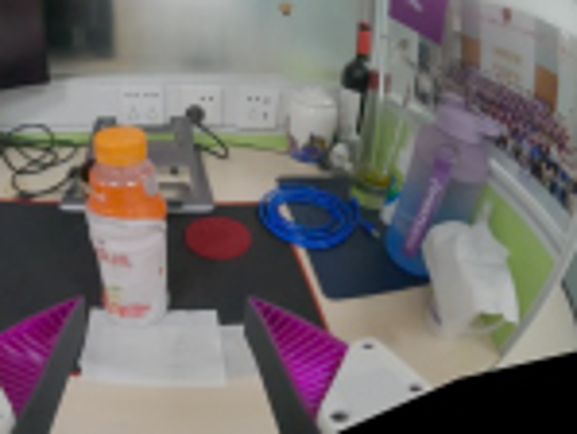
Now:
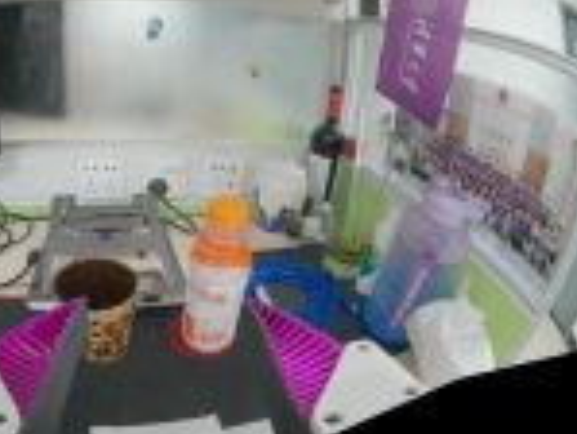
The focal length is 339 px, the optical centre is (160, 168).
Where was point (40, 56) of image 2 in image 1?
out of view
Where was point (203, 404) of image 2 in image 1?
[205, 300]
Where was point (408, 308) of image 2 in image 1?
[423, 225]
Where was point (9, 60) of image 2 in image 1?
[59, 2]
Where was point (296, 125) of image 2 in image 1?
[329, 63]
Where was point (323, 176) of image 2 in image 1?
[354, 110]
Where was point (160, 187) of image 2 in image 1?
[196, 113]
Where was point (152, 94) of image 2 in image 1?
[189, 30]
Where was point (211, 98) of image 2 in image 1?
[244, 34]
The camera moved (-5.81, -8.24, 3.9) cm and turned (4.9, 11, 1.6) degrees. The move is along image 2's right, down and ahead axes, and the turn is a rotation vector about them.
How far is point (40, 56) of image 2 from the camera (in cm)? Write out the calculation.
Same point in image 1: out of view, so can't triangulate
Estimated depth ≈ 54.6 cm
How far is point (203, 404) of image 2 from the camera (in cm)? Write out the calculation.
Same point in image 1: (205, 300)
Lens distortion: too large to triangulate
Estimated depth ≈ 29.5 cm
